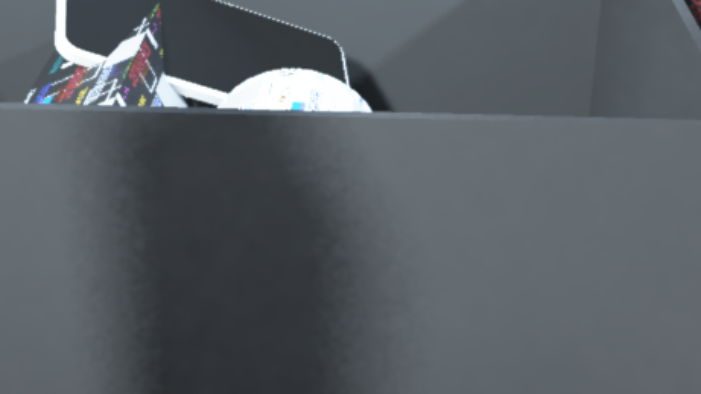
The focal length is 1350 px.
<question>If you measured from the camera, how much farther would the phone near (x=189, y=31) be than the point at (x=631, y=184)? In centimeters, please.</question>
<answer>21.3cm</answer>
<question>depth from camera for the point at (x=259, y=263)
In centimeters, please.</question>
<answer>46.2cm</answer>
<question>Let me check the distance from the point at (x=441, y=93) to the phone near (x=189, y=31). In centimeters, please.</question>
<answer>16.0cm</answer>
<question>The point at (x=402, y=54) is how far from the camera? In centimeters, please.</question>
<answer>74.0cm</answer>
<question>i need the depth for the point at (x=441, y=93)
In centimeters, please.</question>
<answer>75.0cm</answer>
